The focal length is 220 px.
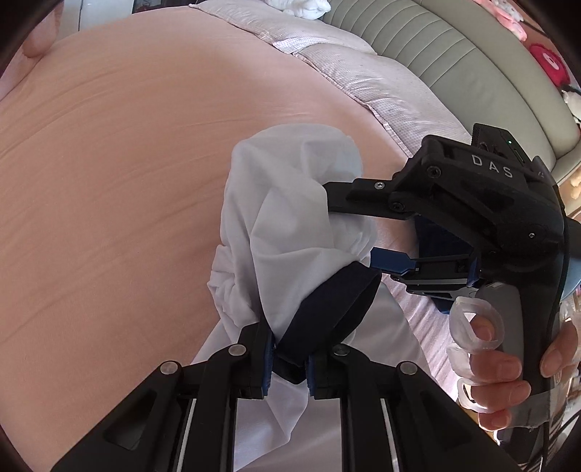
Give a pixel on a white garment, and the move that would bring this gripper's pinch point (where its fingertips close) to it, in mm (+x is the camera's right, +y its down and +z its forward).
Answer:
(291, 225), offset (2, -45, -27)

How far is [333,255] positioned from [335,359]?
4.8cm

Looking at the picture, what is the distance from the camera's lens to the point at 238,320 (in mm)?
116

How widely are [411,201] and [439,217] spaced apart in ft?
0.054

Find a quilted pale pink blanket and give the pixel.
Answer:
(363, 80)

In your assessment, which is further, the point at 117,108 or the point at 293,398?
the point at 117,108

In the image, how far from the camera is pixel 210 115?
0.656 ft

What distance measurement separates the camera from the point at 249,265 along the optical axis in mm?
115

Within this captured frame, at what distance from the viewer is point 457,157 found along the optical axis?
77mm

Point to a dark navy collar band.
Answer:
[327, 312]

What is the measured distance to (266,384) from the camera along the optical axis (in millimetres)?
73

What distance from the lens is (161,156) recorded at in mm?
160

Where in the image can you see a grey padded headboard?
(454, 62)

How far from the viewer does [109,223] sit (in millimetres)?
125

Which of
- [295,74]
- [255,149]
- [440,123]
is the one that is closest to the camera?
[255,149]

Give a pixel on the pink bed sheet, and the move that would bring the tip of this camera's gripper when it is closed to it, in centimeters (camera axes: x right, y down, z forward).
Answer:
[109, 182], offset (-14.3, -8.7, 0.3)

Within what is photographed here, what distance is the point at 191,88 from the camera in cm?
21.0

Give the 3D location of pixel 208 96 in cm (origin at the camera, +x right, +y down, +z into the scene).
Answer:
(-9.3, -18.1, 21.3)

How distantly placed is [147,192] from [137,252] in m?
0.050

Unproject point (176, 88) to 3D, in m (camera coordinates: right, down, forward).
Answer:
(-0.135, -0.196, 0.201)

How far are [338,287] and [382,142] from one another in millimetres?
324

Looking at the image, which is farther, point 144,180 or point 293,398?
point 144,180
